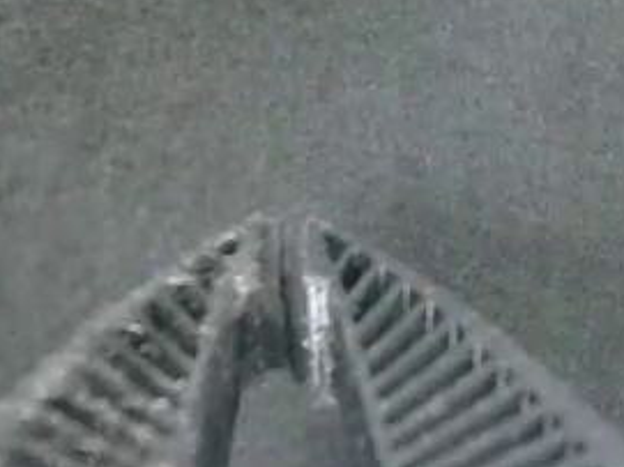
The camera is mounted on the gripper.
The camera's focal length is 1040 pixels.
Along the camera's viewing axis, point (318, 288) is 5.0 inches out.
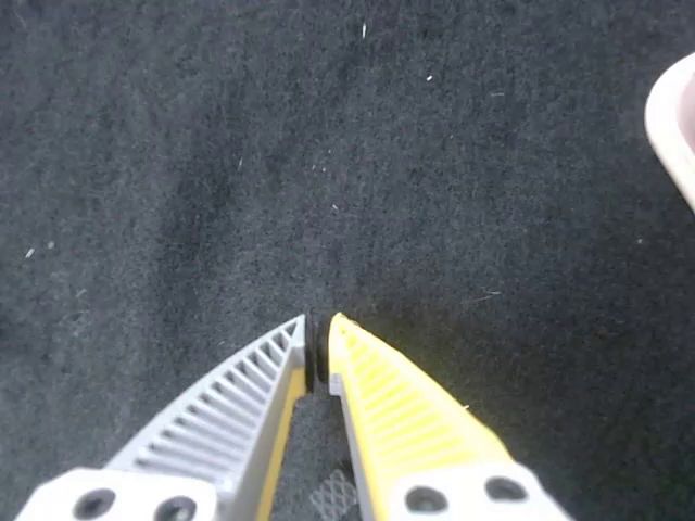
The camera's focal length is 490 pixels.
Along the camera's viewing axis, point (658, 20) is 6.3 inches out.
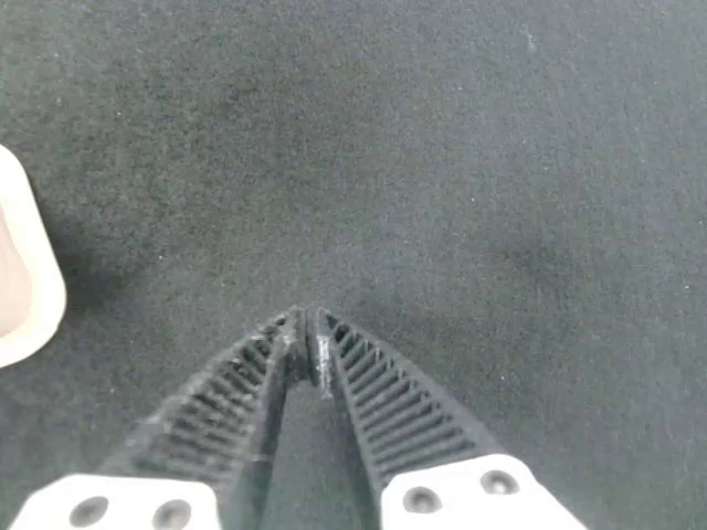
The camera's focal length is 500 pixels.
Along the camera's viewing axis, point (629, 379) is 7.7 inches out.
